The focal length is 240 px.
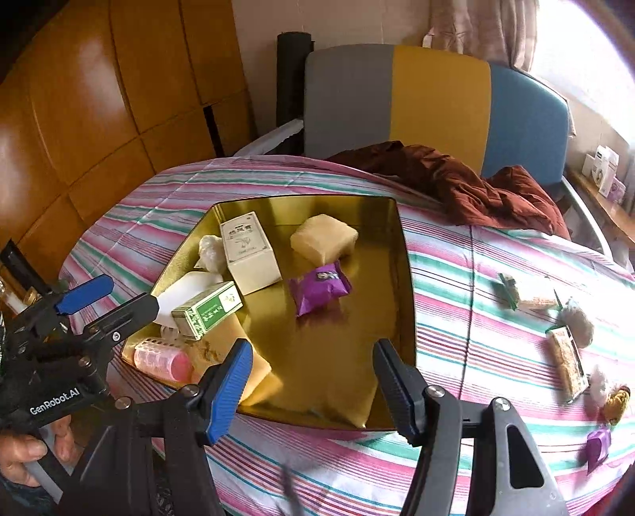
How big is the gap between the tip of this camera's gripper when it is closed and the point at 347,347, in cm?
11.4

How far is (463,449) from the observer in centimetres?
14.5

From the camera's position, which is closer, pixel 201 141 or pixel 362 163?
pixel 362 163

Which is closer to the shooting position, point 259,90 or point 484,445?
point 484,445

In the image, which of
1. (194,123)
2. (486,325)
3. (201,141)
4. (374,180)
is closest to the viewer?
(486,325)

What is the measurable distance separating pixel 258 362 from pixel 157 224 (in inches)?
16.99

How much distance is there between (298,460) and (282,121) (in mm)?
1251

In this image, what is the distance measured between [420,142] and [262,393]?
930 millimetres

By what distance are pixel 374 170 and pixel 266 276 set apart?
35.2 cm

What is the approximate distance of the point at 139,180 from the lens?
0.76m

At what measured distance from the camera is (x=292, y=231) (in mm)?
357

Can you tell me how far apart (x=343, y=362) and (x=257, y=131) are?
1541mm

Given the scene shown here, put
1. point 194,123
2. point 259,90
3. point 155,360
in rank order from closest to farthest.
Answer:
1. point 155,360
2. point 194,123
3. point 259,90

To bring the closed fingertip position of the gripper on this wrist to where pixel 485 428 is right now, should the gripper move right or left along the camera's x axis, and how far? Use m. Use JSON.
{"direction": "right", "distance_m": 0.059}

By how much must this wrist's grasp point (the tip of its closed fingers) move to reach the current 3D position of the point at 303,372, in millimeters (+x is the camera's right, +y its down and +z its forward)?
(-9, 55, 91)

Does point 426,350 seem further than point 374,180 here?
No

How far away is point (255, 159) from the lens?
1.952 feet

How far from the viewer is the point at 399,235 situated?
0.27 meters

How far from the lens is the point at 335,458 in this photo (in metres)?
0.16

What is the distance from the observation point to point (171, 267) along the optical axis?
0.898 feet

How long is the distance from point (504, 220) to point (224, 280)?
0.46 metres

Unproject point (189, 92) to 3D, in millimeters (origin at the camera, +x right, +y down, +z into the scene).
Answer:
(-576, -867, 789)

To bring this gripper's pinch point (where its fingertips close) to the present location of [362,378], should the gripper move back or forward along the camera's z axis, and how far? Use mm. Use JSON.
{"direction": "forward", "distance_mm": 81}

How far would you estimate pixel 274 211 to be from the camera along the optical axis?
0.35 metres

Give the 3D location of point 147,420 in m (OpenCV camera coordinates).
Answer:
(-0.056, 0.049, 0.058)

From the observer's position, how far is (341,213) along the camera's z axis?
1.103ft

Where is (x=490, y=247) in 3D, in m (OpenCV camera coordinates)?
(0.276, -0.046, 0.301)
